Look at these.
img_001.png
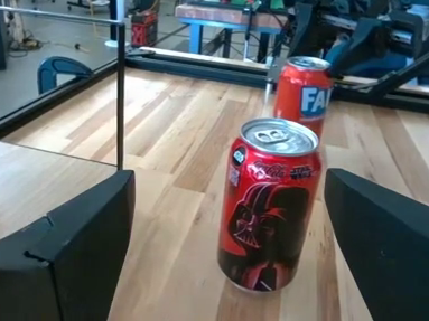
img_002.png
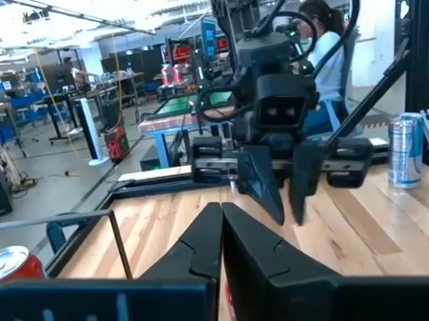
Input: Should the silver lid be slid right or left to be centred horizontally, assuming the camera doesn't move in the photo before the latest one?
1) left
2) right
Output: 1
